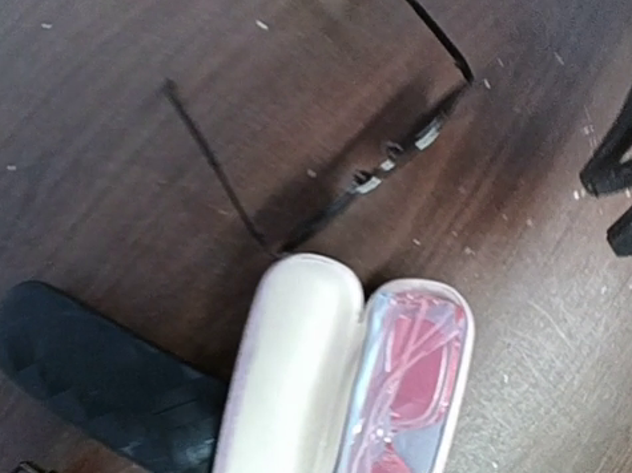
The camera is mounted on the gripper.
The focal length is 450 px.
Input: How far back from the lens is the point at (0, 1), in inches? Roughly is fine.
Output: The point at (0, 1) appears at a camera distance of 12 in.
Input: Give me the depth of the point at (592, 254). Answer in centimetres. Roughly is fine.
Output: The z-distance from the camera to the point at (592, 254) is 24 cm.
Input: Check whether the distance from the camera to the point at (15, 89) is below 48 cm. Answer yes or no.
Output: Yes
